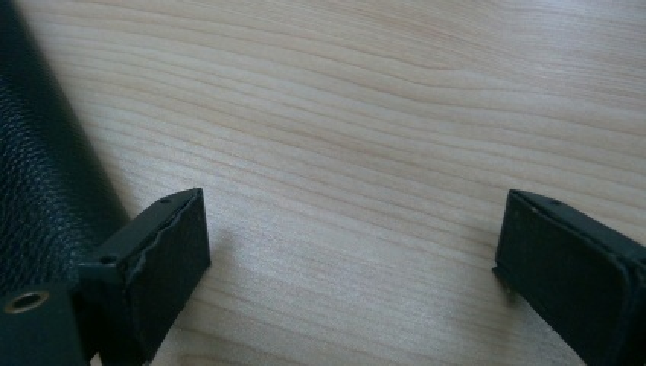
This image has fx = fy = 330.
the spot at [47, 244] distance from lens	8.2 cm
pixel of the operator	operator not visible
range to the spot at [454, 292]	9.3 cm
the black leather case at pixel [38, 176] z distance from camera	9.0 cm
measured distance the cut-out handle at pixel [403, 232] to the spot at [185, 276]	not in view
